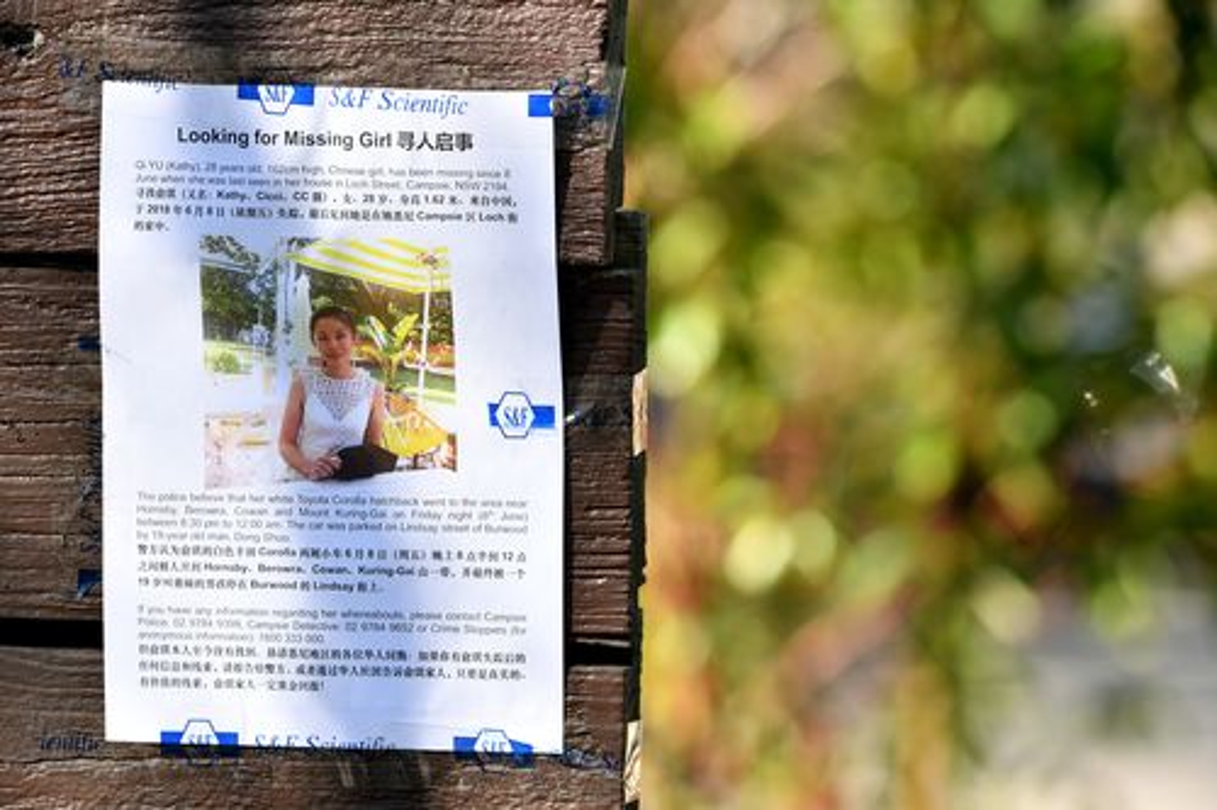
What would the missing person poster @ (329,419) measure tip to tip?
Approximately 0.30 meters

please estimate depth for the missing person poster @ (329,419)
Approximately 1.43 meters

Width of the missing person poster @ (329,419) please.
Approximately 0.20 meters

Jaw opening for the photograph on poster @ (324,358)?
Approximately 0.11 meters

